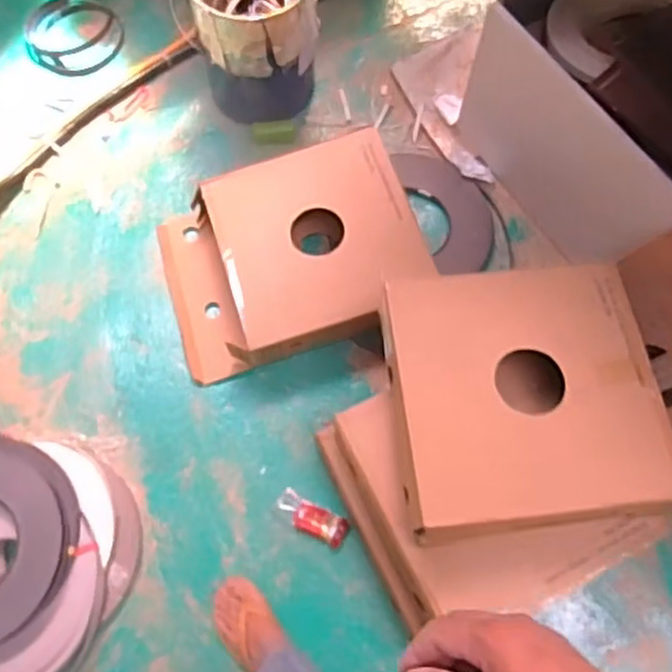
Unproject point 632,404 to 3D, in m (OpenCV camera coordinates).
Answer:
(0.483, 0.107, 1.196)

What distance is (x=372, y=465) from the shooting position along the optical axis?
4.233 feet

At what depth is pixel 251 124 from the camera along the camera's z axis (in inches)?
65.22

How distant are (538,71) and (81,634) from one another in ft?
4.483

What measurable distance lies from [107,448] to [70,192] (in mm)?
627

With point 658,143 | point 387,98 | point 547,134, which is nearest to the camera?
point 658,143

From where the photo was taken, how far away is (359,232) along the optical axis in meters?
1.513

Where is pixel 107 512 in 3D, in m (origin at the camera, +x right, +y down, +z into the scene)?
(-0.447, 0.339, 1.425)

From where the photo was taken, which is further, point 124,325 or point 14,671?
point 124,325

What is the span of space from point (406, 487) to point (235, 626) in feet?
1.528

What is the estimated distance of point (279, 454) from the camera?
4.942 feet

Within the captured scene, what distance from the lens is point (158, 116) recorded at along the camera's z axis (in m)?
1.749

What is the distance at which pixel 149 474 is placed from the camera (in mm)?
1497

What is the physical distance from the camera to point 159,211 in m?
1.695

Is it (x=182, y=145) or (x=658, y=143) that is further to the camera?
(x=182, y=145)

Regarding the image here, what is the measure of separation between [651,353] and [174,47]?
1342 millimetres

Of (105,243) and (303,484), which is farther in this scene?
(105,243)

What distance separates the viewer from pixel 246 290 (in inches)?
57.92

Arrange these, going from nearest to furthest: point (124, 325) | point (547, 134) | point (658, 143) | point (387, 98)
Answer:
point (658, 143)
point (547, 134)
point (124, 325)
point (387, 98)

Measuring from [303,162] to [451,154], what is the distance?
0.377m

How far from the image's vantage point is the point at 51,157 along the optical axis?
1.687 meters

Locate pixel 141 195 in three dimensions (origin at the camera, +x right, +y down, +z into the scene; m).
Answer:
(-0.473, -0.343, 1.702)

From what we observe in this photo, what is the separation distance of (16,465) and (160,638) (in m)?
0.424
